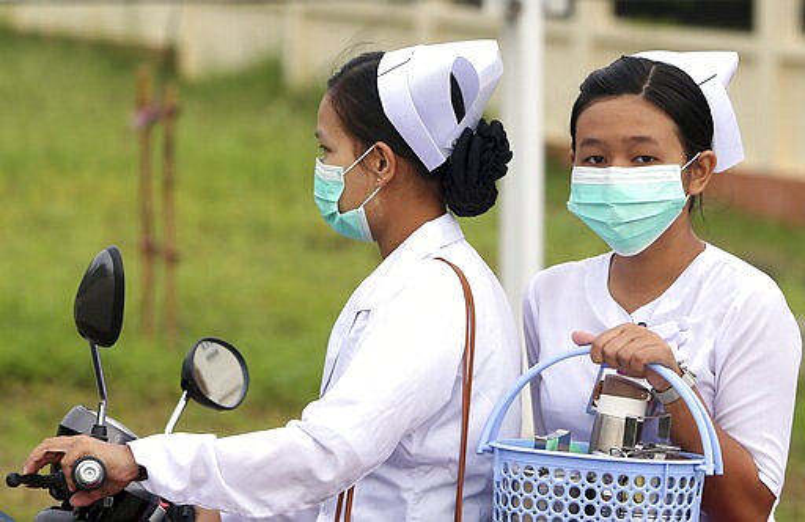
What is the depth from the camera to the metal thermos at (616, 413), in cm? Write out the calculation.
Edge pixels: (608, 373), (608, 454)
Actual size across the view ≈ 12.9 cm
Size in the image = 454 - 373 = 81 px
Focal length ≈ 3490 px
Depth = focal length * actual size / size in the image = 3490 * 12.9 / 81 = 555.8 cm
